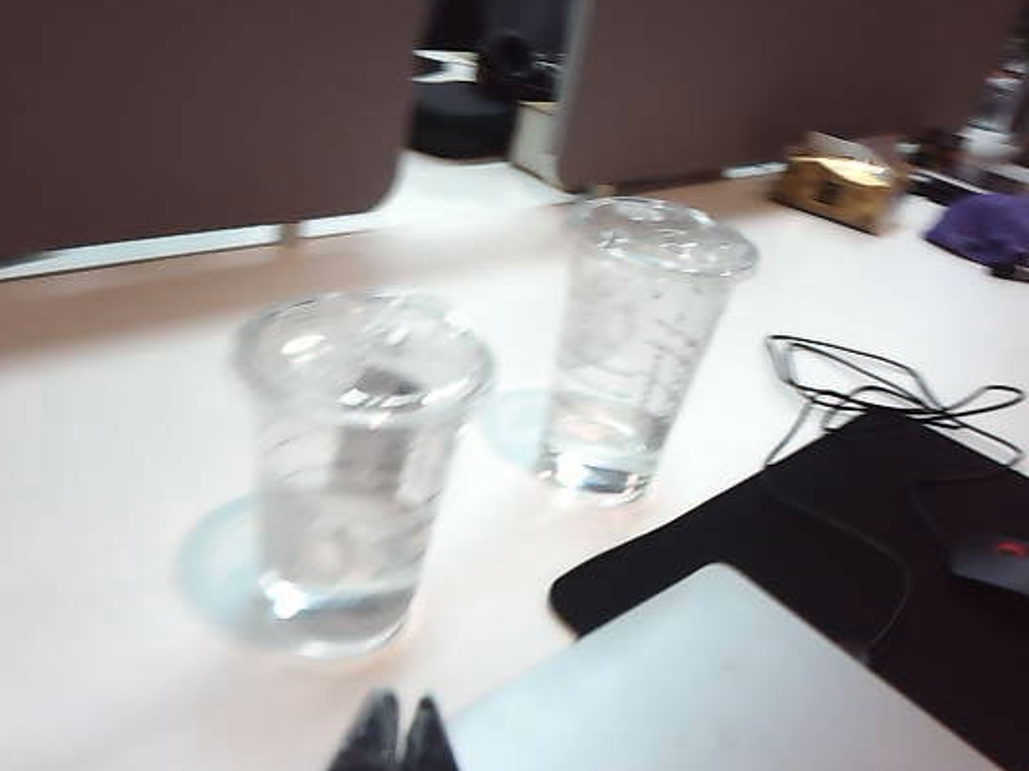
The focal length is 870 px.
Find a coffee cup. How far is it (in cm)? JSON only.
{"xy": [363, 467], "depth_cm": 30.7}
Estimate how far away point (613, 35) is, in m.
0.878
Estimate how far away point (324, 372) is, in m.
0.307
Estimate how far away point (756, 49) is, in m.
1.025
